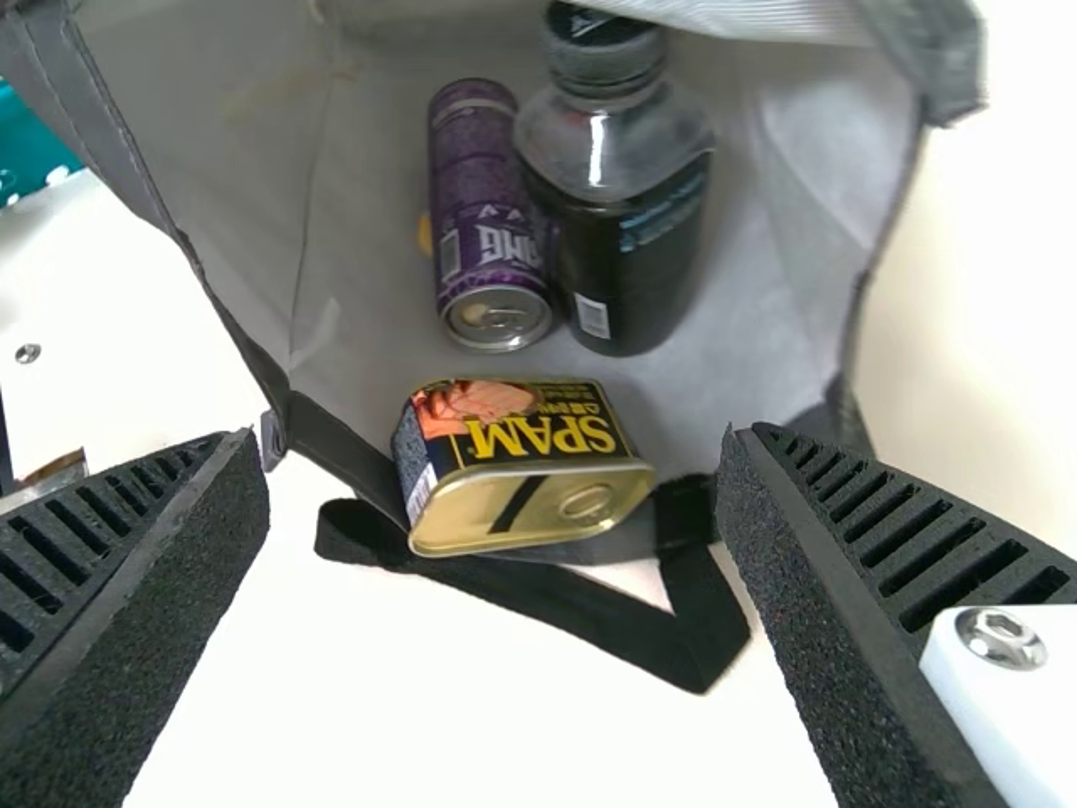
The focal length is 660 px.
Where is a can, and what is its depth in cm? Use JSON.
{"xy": [495, 310], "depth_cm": 31.8}
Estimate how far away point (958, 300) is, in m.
0.327
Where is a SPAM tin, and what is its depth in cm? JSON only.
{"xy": [510, 463], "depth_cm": 23.8}
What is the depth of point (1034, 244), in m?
0.336
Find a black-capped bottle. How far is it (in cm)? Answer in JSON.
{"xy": [615, 143], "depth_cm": 22.9}
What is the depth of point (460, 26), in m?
0.466
